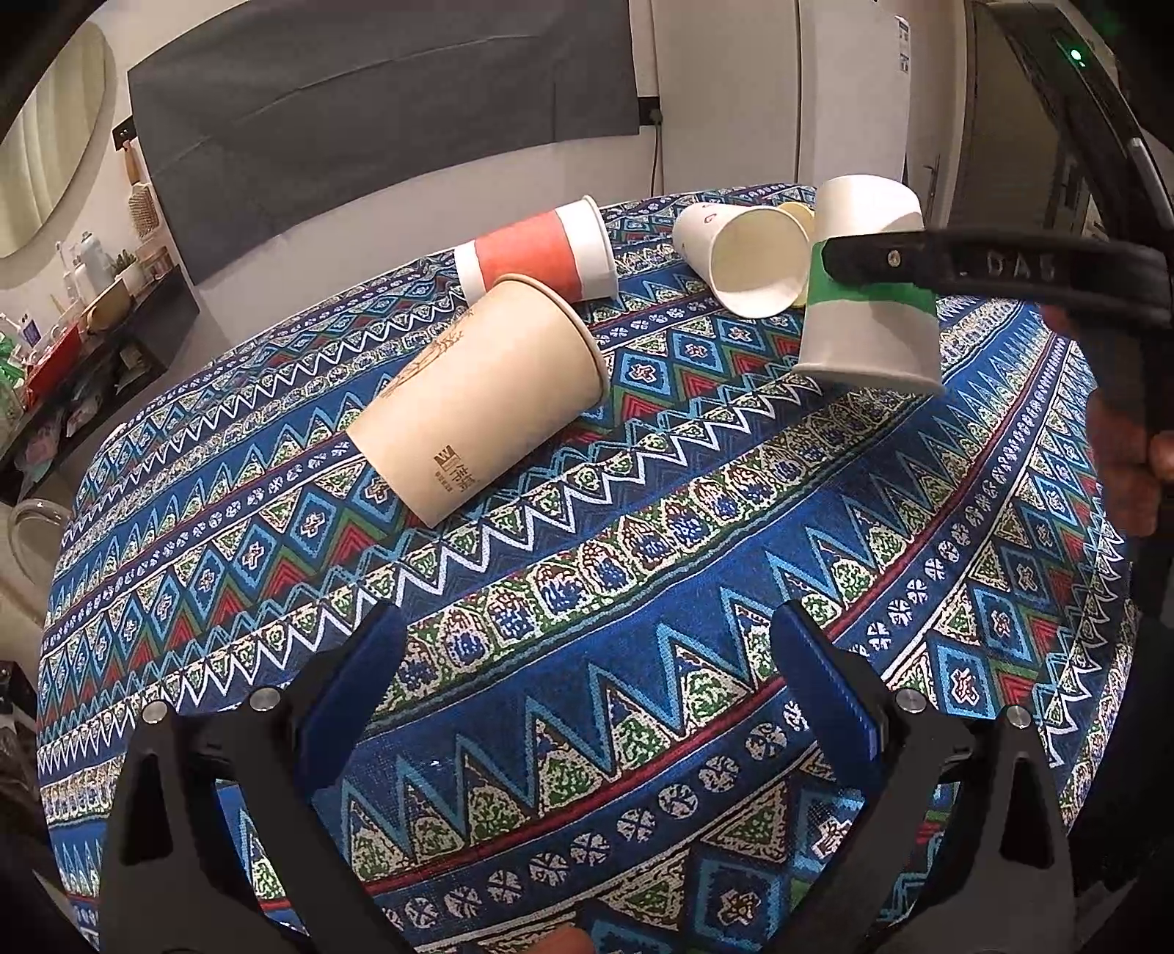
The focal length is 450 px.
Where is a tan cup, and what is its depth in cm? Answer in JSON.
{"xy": [515, 369], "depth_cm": 14.9}
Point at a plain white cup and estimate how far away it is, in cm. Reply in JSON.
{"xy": [752, 253], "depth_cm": 24.0}
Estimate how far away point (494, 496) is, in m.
0.180
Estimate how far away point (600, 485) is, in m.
0.179
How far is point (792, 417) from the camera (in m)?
0.198
